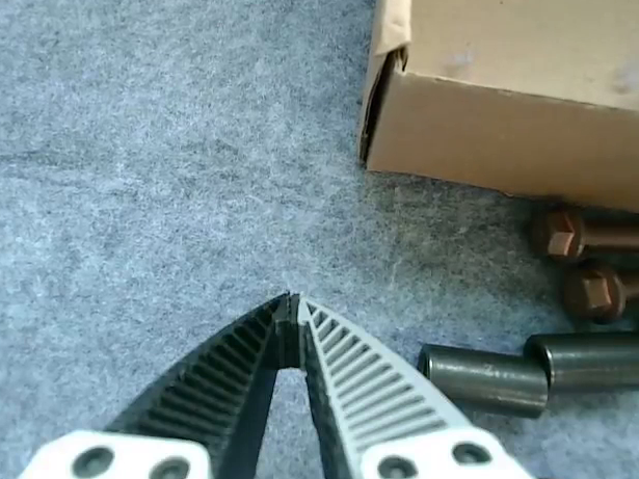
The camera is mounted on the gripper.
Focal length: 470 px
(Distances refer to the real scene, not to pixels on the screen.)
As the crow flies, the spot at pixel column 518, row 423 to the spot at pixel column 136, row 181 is 14.5 centimetres.
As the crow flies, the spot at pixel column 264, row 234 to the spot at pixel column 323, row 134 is 4.1 centimetres.
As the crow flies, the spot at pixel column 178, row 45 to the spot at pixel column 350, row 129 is 7.1 centimetres.
